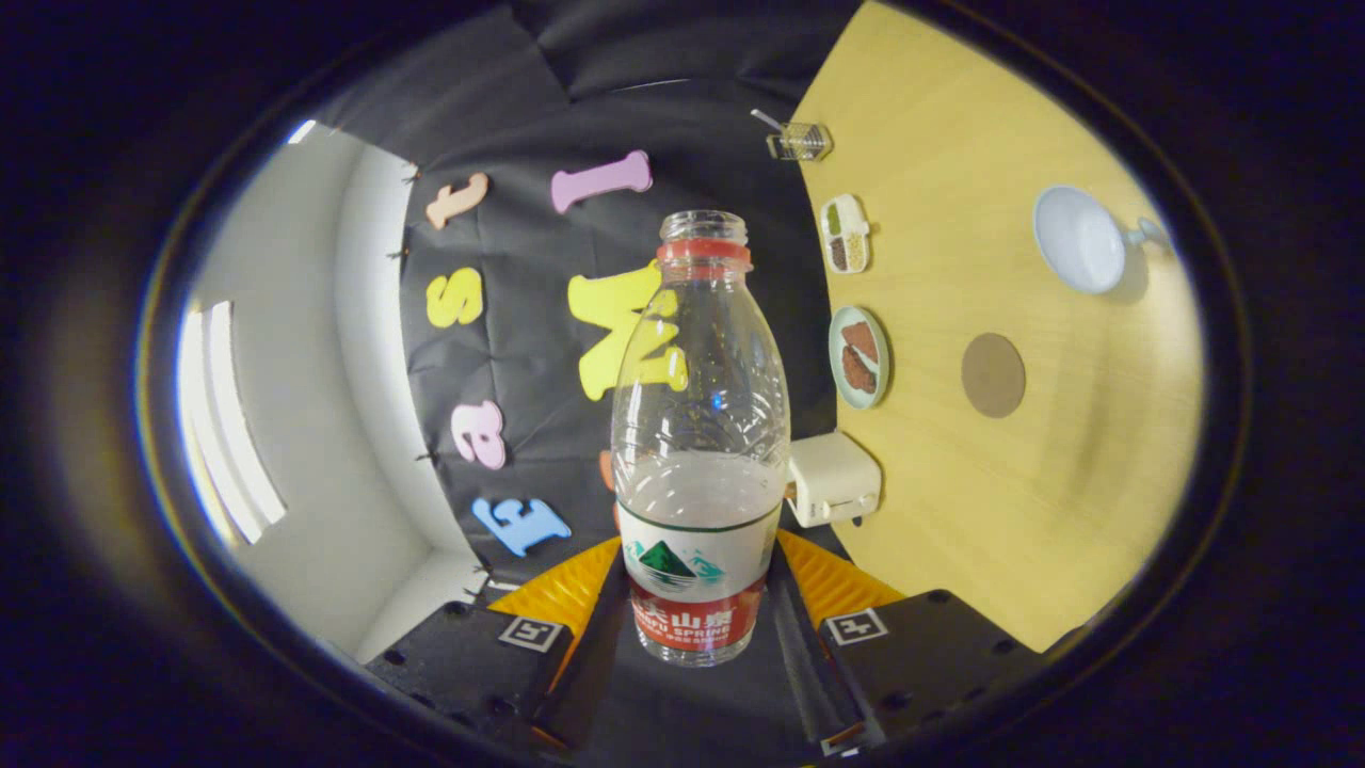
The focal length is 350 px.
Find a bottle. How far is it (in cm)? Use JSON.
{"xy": [699, 409], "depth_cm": 9.8}
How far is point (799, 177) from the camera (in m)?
0.695
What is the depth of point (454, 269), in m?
0.866
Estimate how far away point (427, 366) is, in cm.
95.9
